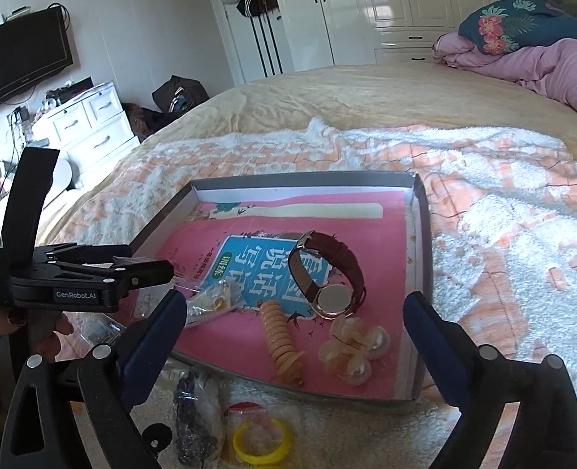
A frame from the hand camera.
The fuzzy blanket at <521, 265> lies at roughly 18.2 centimetres from the camera.
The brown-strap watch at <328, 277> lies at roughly 23.5 centimetres from the camera.
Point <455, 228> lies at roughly 23.8 centimetres from the camera.
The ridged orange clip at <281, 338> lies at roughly 18.5 centimetres from the camera.
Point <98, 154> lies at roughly 128.7 centimetres from the camera.
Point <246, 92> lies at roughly 117.8 centimetres from the camera.
